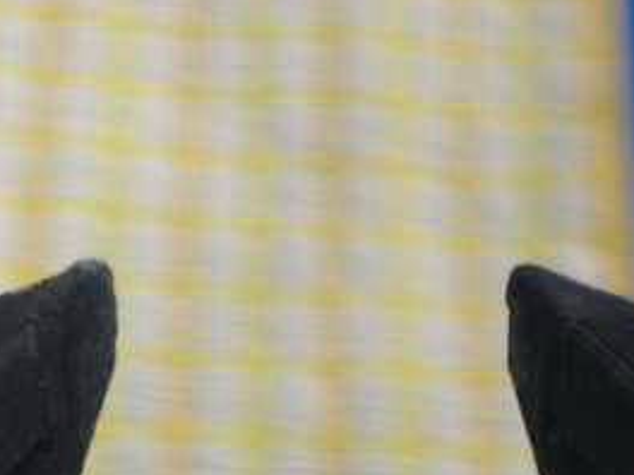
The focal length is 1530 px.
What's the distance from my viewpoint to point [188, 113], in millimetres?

276

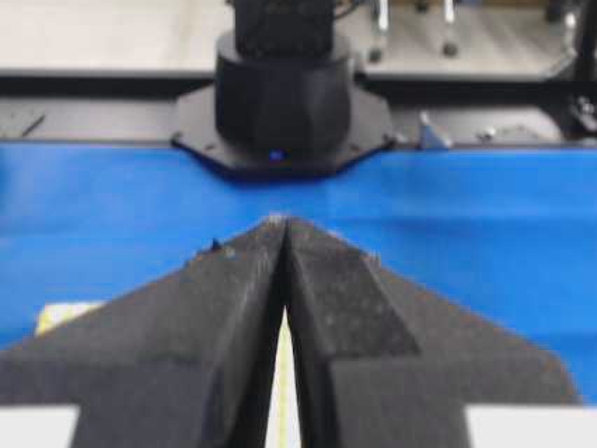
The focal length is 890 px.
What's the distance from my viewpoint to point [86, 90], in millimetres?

884

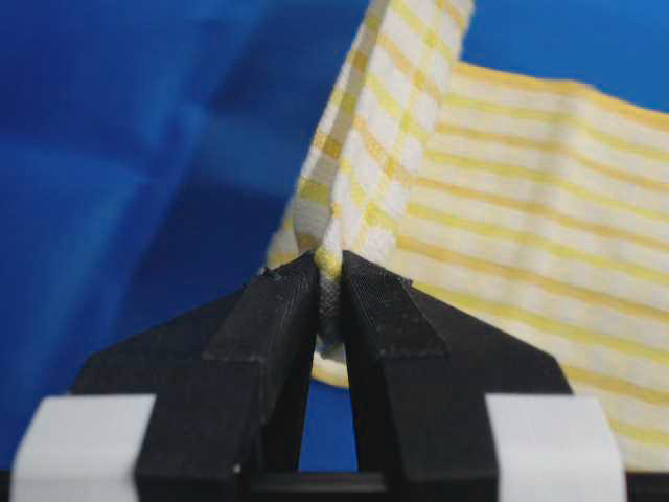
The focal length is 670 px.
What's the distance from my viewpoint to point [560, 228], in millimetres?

227

